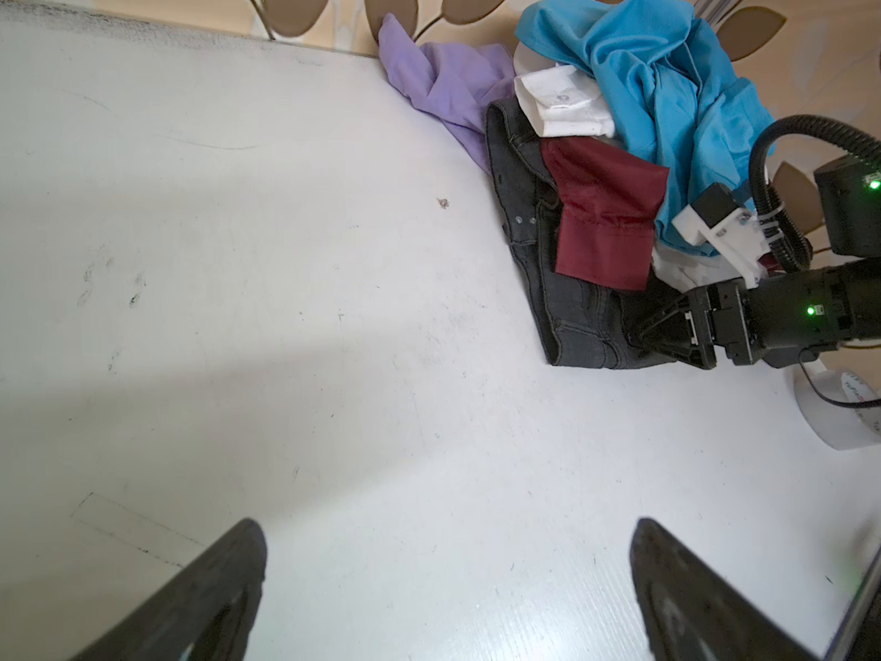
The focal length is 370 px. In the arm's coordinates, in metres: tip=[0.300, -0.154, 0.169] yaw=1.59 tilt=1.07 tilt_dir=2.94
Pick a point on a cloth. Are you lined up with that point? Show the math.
Cloth: pixel (568, 309)
Where the gripper would land, going straight down: (345, 564)
Error right in the picture: about 0.193 m
Error up in the picture: about 0.207 m
Picture right, in the arm's axes = (cos(yaw), sin(yaw)) = (cos(1.59), sin(1.59)) = (-0.019, 1.000)
Picture up, in the arm's axes = (-sin(yaw), cos(yaw)) = (-1.000, -0.019)
Move = error right * picture right + error up * picture up = 0.193 * (-0.019, 1.000) + 0.207 * (-1.000, -0.019) = (-0.211, 0.189) m
Goal = tip + move = (0.300, -0.154) + (-0.211, 0.189) = (0.089, 0.035) m
Length of the move = sqrt((-0.211)^2 + 0.189^2) = 0.283 m
Lined up (within 0.02 m)? 0.283 >= 0.02, so no
